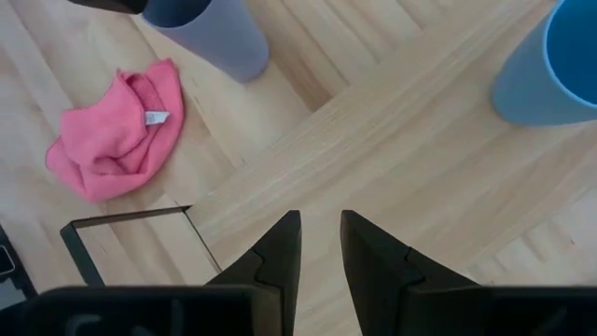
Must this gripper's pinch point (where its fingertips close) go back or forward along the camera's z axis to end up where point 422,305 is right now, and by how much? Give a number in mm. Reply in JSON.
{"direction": "back", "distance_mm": 55}

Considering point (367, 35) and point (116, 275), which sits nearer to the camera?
point (367, 35)

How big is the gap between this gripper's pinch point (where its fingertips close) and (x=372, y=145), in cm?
18.9

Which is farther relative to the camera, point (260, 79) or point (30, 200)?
point (30, 200)

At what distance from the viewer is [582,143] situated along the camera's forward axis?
0.25m

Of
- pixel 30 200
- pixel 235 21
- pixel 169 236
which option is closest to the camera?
pixel 235 21

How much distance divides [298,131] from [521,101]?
0.592 ft

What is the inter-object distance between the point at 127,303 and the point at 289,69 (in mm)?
339

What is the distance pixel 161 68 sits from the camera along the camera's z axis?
369 millimetres

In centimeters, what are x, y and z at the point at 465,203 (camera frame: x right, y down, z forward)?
(14.8, 2.9, 26.4)

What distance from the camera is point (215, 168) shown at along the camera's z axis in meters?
0.36

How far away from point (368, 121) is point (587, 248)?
0.777 feet

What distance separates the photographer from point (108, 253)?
0.39 m

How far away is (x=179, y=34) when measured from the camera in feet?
0.69

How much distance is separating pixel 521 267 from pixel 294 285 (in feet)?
1.01

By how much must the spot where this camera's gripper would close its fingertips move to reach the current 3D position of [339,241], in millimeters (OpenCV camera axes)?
(29, 48, 177)

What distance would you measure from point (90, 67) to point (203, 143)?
0.20 m

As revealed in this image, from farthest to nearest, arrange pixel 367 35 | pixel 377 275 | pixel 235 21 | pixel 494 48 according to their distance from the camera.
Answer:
pixel 367 35 > pixel 494 48 > pixel 235 21 > pixel 377 275

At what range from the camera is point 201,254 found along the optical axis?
0.36 metres

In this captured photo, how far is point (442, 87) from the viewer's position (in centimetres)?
27.2

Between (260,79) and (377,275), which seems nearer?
(377,275)

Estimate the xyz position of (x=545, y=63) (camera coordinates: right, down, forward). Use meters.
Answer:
(0.138, -0.060, 0.166)

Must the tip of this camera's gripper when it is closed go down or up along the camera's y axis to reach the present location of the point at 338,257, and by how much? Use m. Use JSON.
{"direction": "down", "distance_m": 0.063}

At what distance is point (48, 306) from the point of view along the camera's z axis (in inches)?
1.38

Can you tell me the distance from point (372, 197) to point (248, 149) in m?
0.15

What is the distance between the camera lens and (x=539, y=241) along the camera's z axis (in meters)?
0.29

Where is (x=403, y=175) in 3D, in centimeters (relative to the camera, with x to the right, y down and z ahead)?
(9.8, 0.5, 27.6)
